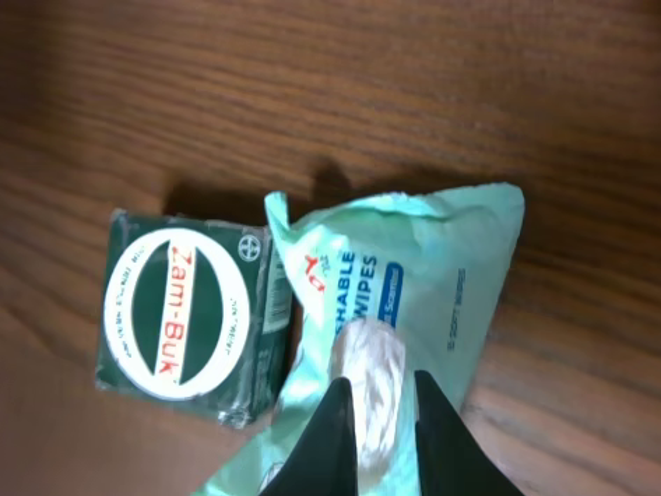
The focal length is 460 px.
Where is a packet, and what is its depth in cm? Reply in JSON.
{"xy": [196, 309], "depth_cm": 14.7}
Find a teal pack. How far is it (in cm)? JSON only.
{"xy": [397, 257], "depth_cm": 12.0}
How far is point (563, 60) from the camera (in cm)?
14.0
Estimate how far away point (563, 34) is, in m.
0.140
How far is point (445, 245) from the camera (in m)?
0.123
